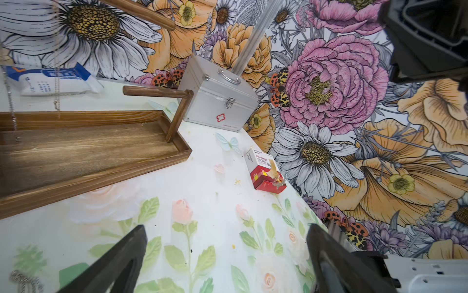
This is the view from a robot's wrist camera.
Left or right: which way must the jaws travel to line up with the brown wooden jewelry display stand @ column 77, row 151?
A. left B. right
A. left
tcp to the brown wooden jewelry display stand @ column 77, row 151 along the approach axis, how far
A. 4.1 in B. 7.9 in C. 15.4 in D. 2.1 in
B. 7.9 in
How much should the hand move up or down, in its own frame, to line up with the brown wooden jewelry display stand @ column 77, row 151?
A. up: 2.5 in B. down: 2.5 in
B. down: 2.5 in
